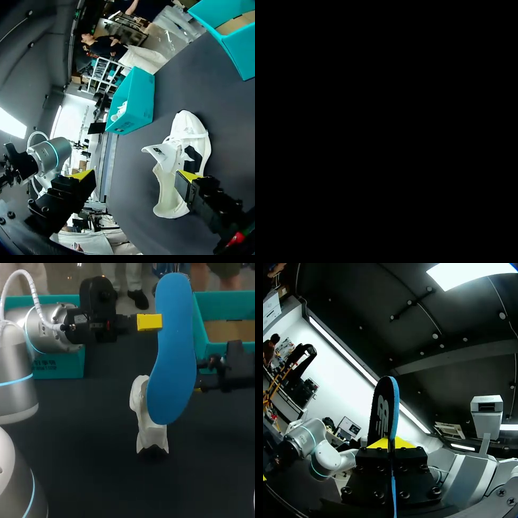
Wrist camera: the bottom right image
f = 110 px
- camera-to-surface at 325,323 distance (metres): 2.26
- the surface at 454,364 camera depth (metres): 2.16
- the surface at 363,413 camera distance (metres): 3.20
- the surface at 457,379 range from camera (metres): 2.40
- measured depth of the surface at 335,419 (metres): 2.72
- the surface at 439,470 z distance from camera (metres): 0.40
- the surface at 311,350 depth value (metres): 1.72
